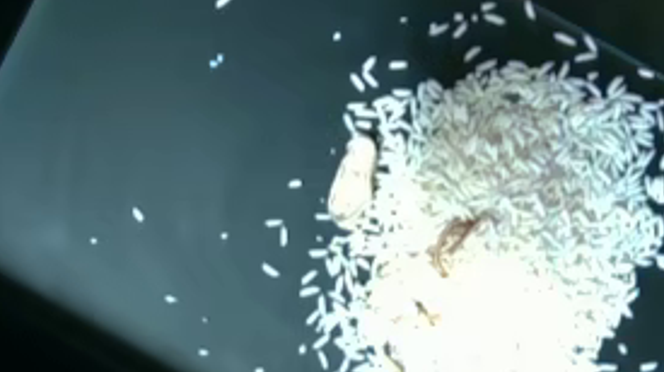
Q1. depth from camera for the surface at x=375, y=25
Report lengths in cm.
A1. Roughly 25.0 centimeters.

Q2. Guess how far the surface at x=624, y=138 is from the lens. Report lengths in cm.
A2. About 24.6 centimeters.

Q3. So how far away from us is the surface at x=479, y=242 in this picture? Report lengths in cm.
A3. The surface at x=479, y=242 sits about 24.5 centimeters away.

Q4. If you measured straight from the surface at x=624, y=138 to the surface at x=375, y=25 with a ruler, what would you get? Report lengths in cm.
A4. Roughly 8.6 centimeters.

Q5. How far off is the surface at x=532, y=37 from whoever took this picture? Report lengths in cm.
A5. 24.8 centimeters from the camera.

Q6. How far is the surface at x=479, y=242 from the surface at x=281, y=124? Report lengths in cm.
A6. The distance is about 7.3 centimeters.

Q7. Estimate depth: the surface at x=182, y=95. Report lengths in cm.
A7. Its depth is about 25.3 centimeters.

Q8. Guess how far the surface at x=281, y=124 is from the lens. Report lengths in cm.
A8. Roughly 25.2 centimeters from the viewpoint.

